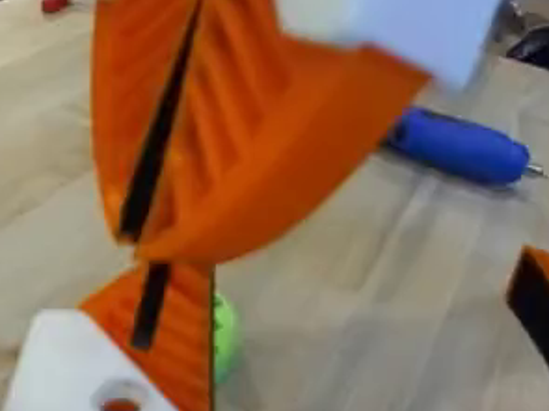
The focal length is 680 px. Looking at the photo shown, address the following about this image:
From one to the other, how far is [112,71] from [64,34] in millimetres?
659

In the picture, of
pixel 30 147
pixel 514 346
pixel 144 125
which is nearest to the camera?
pixel 144 125

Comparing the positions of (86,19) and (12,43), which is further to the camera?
(86,19)

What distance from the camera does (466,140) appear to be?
60.1 cm

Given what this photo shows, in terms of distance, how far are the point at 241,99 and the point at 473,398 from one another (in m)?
0.335

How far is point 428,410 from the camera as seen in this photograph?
383mm

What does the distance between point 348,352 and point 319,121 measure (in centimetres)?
32.6

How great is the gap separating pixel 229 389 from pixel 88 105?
34.7 centimetres

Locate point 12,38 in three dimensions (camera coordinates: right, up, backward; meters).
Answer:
(-0.280, 0.179, -0.707)

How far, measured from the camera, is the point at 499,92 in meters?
0.825

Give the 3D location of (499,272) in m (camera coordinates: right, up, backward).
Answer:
(0.162, -0.049, -0.510)

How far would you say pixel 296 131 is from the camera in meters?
0.101

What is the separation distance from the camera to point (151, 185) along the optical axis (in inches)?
4.91

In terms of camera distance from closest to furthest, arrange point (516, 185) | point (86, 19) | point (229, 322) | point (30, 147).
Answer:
point (229, 322), point (30, 147), point (516, 185), point (86, 19)

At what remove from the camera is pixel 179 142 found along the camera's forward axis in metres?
0.119

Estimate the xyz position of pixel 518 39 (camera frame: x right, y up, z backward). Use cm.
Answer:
(48.6, 33.2, -144.2)

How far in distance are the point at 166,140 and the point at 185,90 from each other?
0.010 m

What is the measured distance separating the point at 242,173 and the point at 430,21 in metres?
0.035

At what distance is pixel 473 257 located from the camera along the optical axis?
52.0cm

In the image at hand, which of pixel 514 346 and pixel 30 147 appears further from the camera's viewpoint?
pixel 30 147

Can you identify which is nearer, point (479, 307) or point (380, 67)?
point (380, 67)

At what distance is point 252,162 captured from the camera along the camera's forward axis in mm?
107

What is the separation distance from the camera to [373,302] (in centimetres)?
45.4
